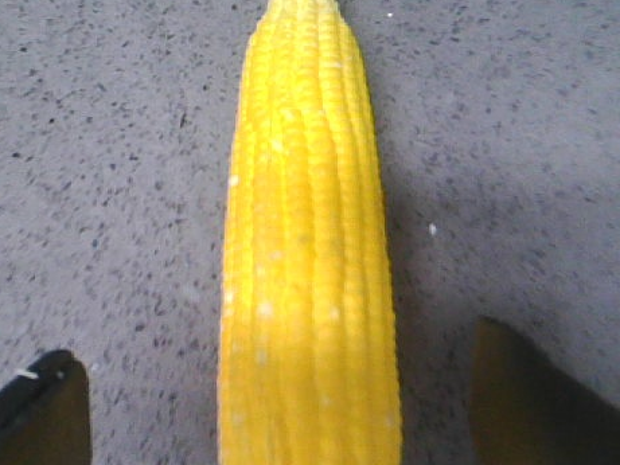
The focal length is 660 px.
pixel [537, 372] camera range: 10.1 centimeters
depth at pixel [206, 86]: 24.2 centimeters
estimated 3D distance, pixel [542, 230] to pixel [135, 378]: 14.7 centimeters
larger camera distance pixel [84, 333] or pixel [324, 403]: pixel [84, 333]
